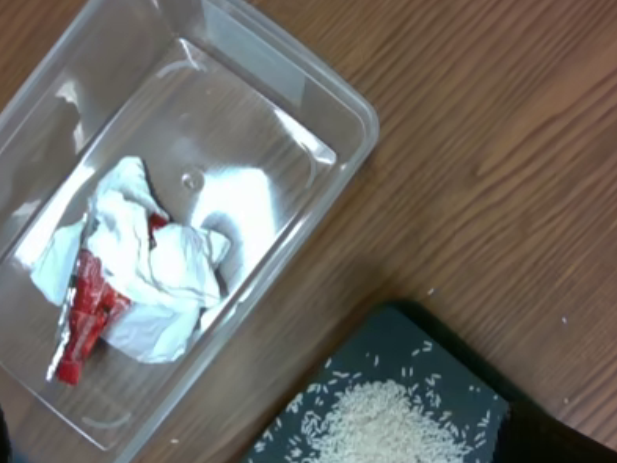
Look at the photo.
Tell me if the napkin @ 146,261 is nearer to the camera than 0.6m. Answer yes or no.
Yes.

Work out how far the black tray @ 419,347 is from the camera's viewpoint. Give it in metres.
0.381m.

does point 7,94 exceed 0.2m in distance from the camera
Answer yes or no.
Yes.

